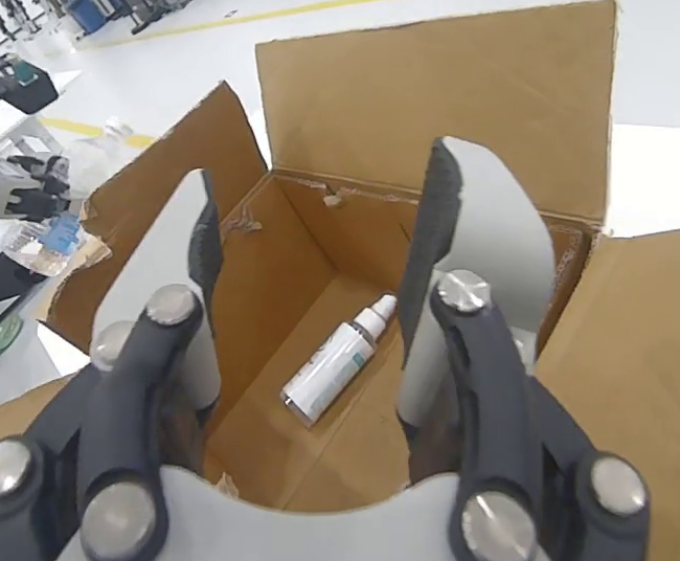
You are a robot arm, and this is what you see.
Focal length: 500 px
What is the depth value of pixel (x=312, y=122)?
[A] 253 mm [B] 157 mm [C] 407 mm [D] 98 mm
C
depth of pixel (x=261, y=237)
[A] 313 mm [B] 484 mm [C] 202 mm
B
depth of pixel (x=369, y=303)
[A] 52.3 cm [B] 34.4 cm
A
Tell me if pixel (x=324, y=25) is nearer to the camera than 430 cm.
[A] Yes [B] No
A
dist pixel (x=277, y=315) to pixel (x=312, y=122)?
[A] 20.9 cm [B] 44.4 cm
A
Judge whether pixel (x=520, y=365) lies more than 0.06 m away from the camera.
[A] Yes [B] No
A
